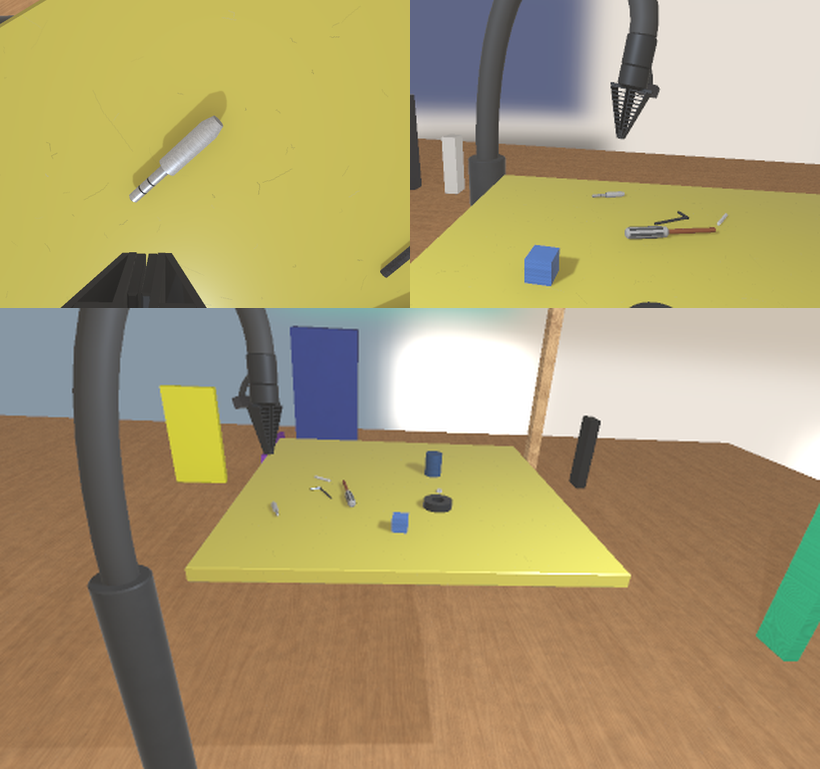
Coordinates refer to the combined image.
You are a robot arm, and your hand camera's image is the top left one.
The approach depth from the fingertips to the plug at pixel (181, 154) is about 115 mm.
